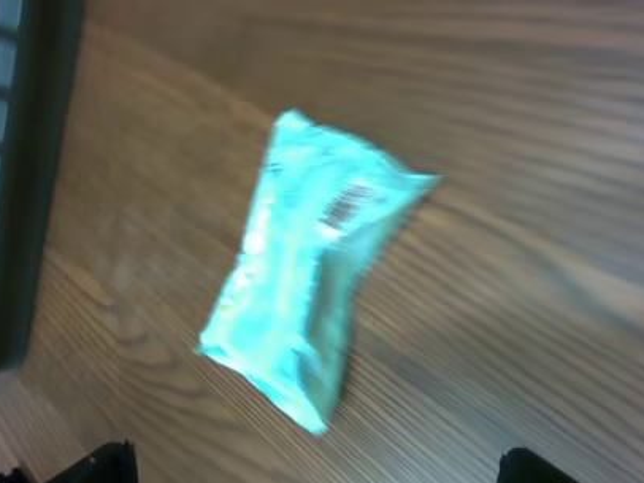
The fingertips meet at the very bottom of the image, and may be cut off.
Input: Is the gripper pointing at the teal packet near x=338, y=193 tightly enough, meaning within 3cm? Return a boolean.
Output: true
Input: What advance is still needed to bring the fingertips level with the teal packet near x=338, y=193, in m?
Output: Close to 0.143m.
